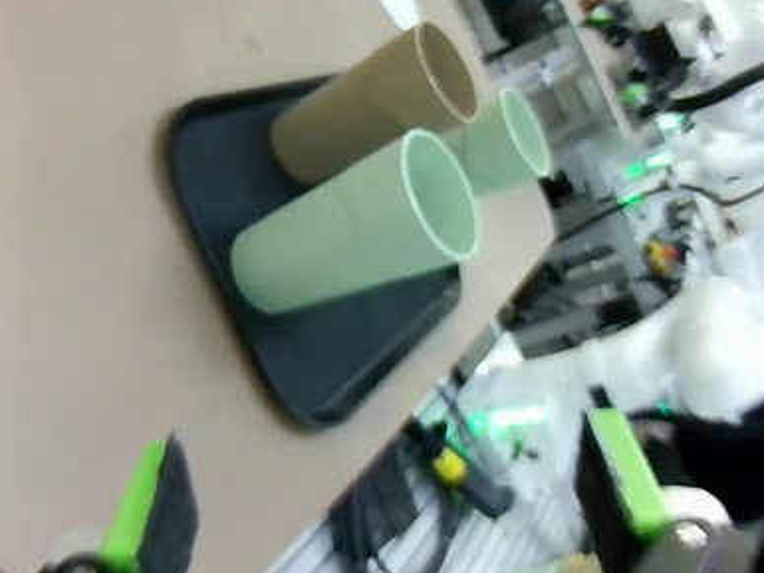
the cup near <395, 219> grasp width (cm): 7
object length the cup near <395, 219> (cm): 17
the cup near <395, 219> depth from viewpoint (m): 0.41
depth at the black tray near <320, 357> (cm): 54
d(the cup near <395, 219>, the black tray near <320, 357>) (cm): 18
